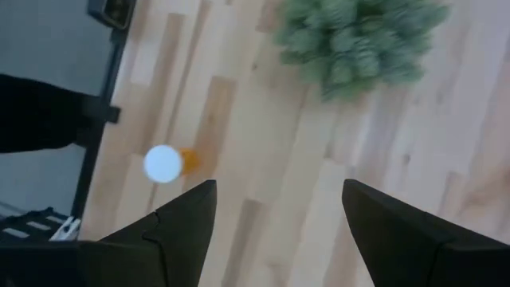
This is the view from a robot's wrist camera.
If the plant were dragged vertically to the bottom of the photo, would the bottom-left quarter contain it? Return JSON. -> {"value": "no"}
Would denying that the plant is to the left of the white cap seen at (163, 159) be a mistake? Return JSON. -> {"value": "no"}
